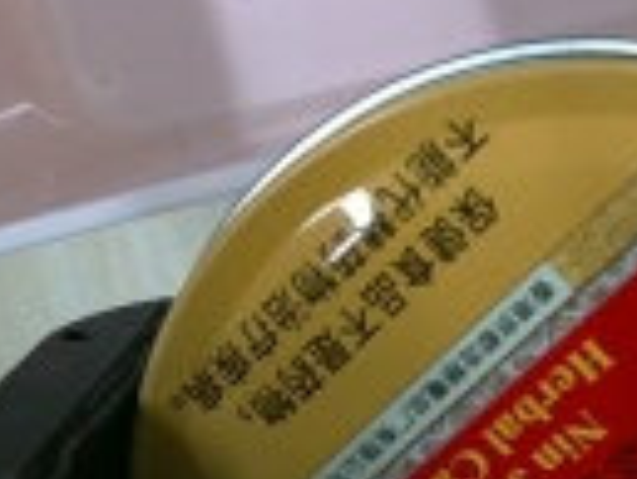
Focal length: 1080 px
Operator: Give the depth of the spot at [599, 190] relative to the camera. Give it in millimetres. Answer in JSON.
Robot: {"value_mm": 64}
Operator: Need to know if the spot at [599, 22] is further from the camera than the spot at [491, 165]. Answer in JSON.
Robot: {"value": true}
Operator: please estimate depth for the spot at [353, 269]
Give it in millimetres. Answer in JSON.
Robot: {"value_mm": 68}
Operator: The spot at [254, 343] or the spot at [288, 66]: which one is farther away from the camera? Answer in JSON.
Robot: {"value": "spot at [288, 66]"}
